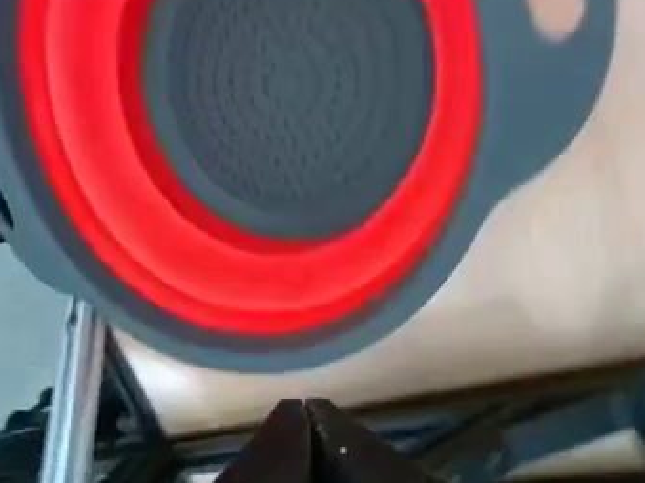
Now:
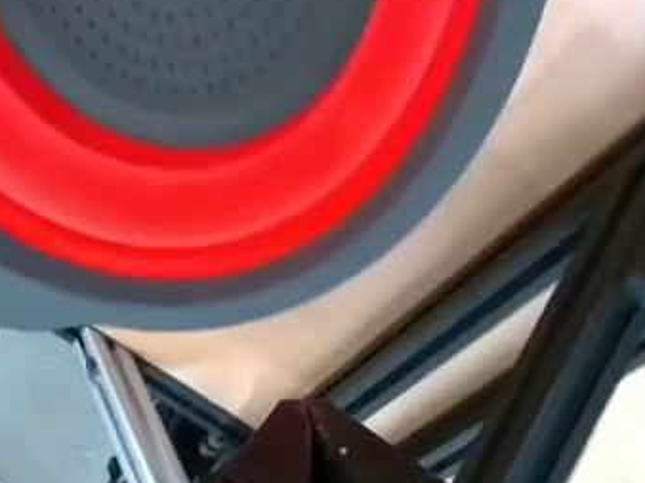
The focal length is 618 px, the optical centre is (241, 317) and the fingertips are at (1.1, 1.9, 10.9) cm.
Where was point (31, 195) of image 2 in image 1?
[110, 216]
